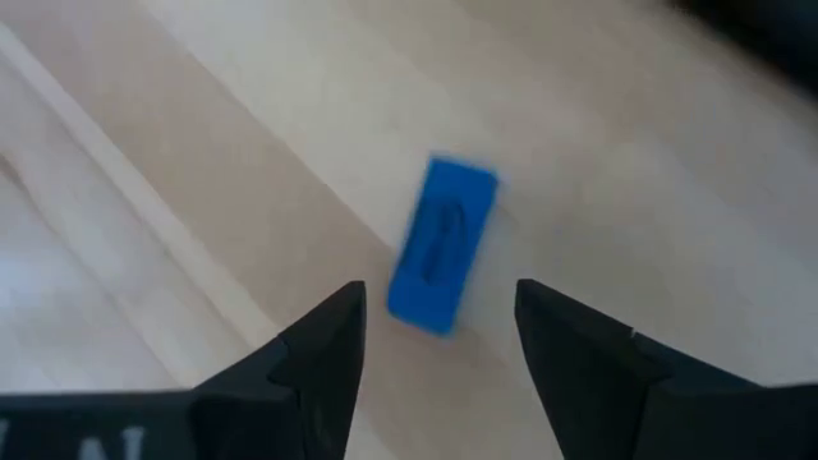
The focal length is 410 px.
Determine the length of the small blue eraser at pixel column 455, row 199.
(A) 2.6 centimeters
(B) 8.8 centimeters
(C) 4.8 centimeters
C
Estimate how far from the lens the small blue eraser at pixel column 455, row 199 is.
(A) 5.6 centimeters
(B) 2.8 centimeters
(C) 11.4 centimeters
C
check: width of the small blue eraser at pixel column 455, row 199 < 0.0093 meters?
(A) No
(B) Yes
A
